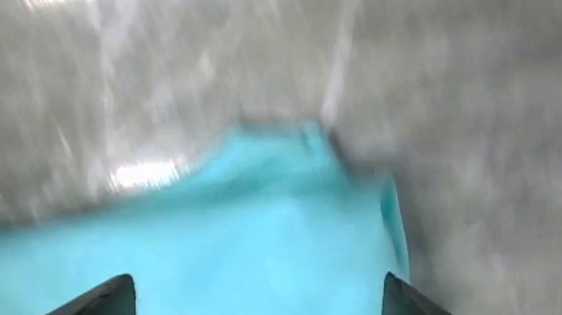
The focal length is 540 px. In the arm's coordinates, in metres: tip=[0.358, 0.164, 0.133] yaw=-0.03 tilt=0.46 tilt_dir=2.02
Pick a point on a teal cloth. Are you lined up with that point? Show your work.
Teal cloth: at (259, 258)
Going straight down, the gripper lands at: (317, 160)
Offset right in the picture ~ -0.023 m
Offset up in the picture ~ -0.044 m
Picture right, in the arm's axes = (cos(yaw), sin(yaw)) = (cos(-0.03), sin(-0.03)) = (1.000, -0.030)
Picture up, in the arm's axes = (-sin(yaw), cos(yaw)) = (0.030, 1.000)
Move = offset right * picture right + offset up * picture up = -0.023 * (1.000, -0.030) + (-0.044) * (0.030, 1.000) = (-0.024, -0.043) m
Target = tip + move = (0.358, 0.164) + (-0.024, -0.043) = (0.334, 0.121) m
Distance to move = sqrt((-0.024)**2 + (-0.043)**2) = 0.049 m
Lined up (within 0.02 m)? 0.049 >= 0.02, so no
